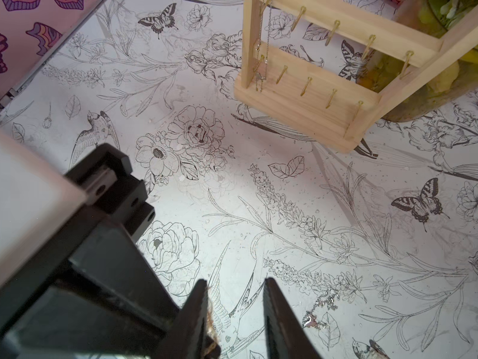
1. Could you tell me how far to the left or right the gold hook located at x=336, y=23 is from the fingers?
Right 10.8 centimeters.
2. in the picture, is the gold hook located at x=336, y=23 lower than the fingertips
No.
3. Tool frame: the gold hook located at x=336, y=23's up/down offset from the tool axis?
Up 12.9 centimeters.
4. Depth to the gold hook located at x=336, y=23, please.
21.9 centimeters.
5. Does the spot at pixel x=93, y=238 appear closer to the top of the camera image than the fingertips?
Yes.
